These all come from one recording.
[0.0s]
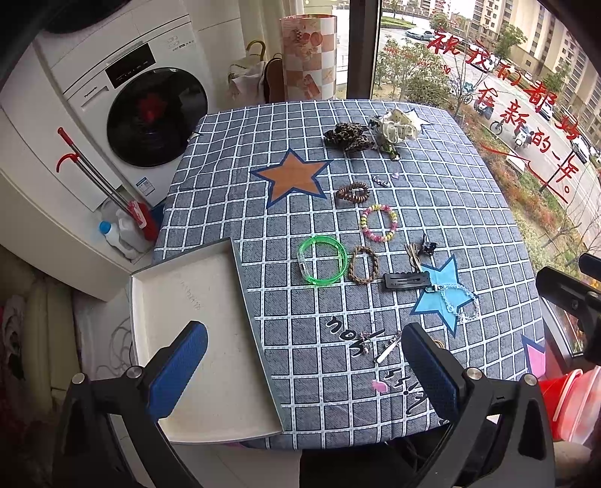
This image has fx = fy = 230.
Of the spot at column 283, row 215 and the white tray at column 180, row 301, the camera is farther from the spot at column 283, row 215.
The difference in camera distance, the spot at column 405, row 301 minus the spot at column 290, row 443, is 0.074 meters.
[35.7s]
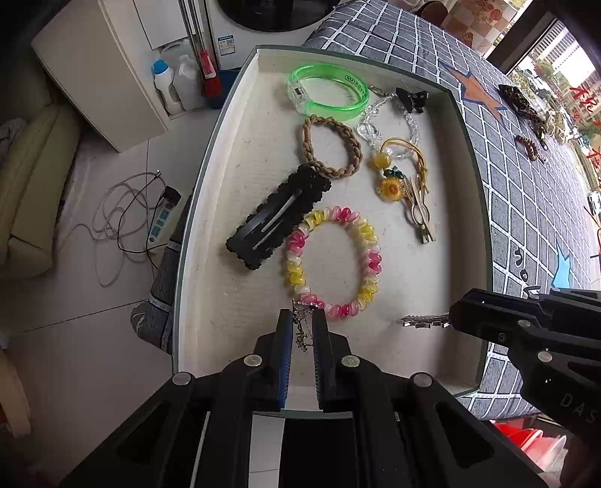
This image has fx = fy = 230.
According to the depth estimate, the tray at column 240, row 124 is 0.170 meters from the camera.
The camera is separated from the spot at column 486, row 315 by 0.088 meters.
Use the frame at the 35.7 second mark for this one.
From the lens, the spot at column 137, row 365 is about 0.611 meters away.
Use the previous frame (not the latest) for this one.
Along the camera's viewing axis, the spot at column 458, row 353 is 0.277 meters out.
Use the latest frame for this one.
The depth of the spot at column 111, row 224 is 0.681 meters.
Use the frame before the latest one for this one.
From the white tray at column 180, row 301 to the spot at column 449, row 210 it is 0.513 meters.
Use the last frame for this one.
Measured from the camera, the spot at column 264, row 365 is 0.079 meters away.
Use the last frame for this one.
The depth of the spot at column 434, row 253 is 0.163 meters.
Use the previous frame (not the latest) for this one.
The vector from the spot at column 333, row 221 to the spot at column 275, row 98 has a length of 0.713 meters.
